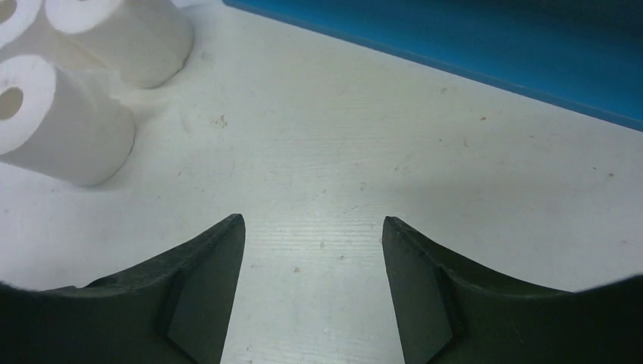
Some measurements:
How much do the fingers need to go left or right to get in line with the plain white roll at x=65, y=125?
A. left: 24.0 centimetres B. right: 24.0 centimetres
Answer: A. left: 24.0 centimetres
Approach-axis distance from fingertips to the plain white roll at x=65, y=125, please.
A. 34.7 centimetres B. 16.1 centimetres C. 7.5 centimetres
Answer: B. 16.1 centimetres
